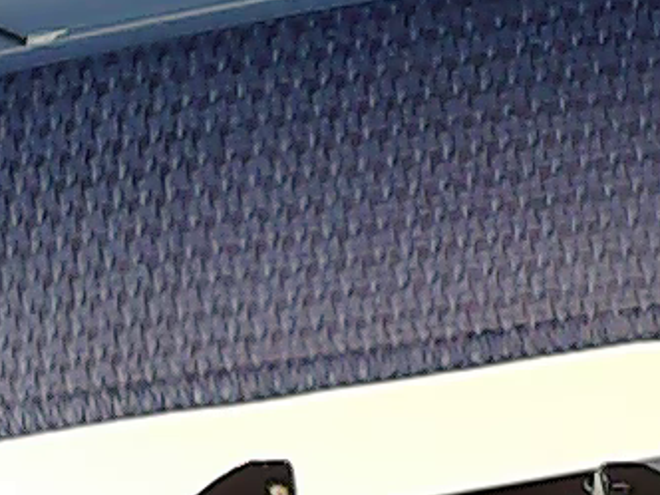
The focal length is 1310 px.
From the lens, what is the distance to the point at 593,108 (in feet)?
1.063

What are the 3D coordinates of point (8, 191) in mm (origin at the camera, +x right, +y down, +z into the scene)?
(-85, -15, 350)

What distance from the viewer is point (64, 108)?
345mm

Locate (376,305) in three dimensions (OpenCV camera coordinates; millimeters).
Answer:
(12, 15, 336)

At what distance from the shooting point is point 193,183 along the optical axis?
1.118 ft

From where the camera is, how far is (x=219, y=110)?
0.338 metres

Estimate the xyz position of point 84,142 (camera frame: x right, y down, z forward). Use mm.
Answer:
(-64, -27, 345)

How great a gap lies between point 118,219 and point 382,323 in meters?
0.074

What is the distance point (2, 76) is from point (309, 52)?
0.082 m

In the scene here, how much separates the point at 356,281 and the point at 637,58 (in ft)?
0.298

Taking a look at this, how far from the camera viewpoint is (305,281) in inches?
13.32

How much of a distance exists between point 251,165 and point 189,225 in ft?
0.074

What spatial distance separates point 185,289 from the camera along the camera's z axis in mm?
344

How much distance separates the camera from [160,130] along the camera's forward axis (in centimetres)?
34.1

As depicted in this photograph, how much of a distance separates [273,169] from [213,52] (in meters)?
0.034

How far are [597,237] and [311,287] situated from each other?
0.244 feet

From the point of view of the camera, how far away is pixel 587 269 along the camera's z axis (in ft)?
1.072

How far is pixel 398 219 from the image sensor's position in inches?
13.11
